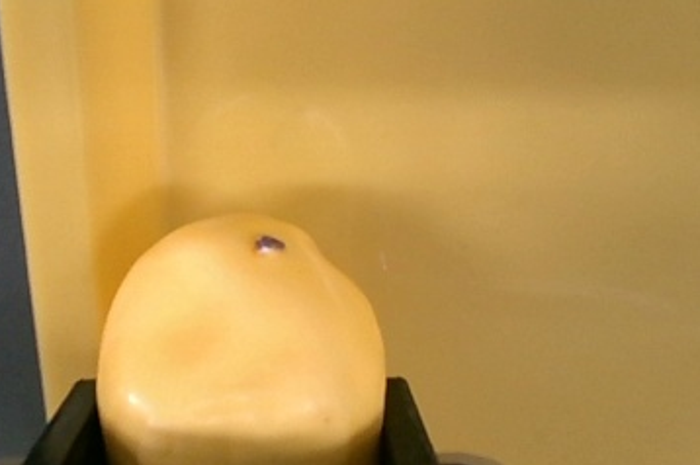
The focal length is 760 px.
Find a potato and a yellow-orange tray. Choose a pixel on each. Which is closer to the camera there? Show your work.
Potato: at (241, 380), depth ≈ 12.8 cm
Yellow-orange tray: at (540, 135), depth ≈ 17.4 cm
Compare the depths: 12.8 < 17.4
Closer: potato
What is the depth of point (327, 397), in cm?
12.7
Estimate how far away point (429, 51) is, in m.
0.17
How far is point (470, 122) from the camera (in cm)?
17.3
